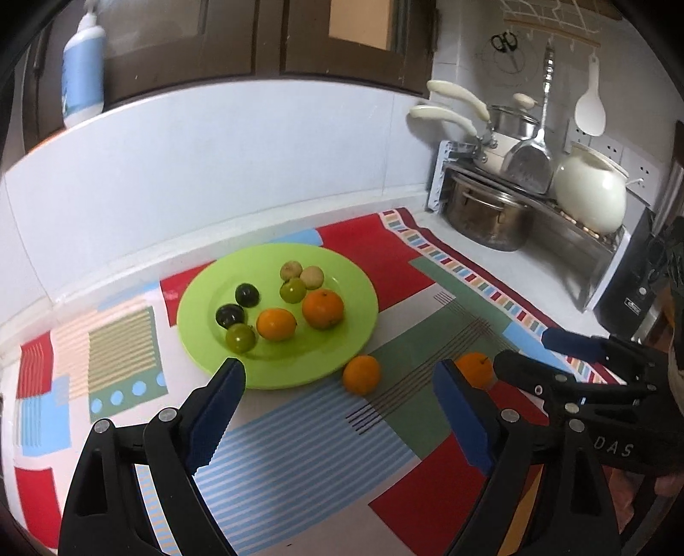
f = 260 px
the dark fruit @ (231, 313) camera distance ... 24.1 cm.
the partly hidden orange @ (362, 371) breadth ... 3.1 cm.
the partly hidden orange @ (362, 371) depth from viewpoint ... 20.6 cm.
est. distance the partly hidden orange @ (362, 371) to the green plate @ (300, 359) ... 5.7 cm.
